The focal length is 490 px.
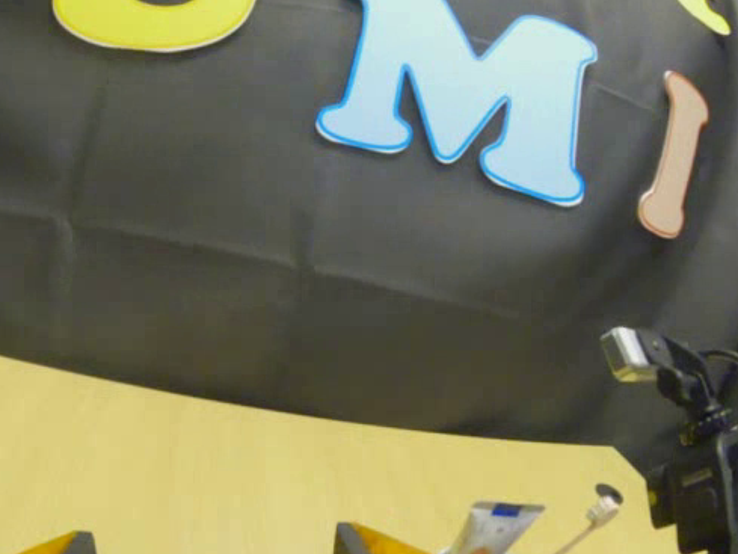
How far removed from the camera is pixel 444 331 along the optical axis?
71.9 centimetres

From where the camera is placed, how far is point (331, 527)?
1.393 feet

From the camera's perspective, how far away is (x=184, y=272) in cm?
61.9

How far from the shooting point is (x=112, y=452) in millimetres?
411

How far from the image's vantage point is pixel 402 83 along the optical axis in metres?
0.649

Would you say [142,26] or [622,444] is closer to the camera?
[142,26]

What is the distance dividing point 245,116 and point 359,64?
7.39 inches

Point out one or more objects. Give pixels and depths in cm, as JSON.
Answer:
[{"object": "toothpaste tube", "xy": [491, 530], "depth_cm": 26.0}]

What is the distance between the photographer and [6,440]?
35.6cm

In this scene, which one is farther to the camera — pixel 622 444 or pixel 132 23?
pixel 622 444

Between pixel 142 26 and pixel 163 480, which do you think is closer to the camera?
pixel 163 480

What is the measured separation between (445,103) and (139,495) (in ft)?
2.234

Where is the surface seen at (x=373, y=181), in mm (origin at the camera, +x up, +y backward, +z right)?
(148, -662, 11)

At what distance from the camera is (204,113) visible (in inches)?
23.49

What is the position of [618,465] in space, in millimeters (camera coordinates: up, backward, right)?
(-356, -748, 491)

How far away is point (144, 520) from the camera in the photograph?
34.3cm

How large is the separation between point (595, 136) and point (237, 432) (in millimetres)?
741

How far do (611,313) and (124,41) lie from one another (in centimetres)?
91.0
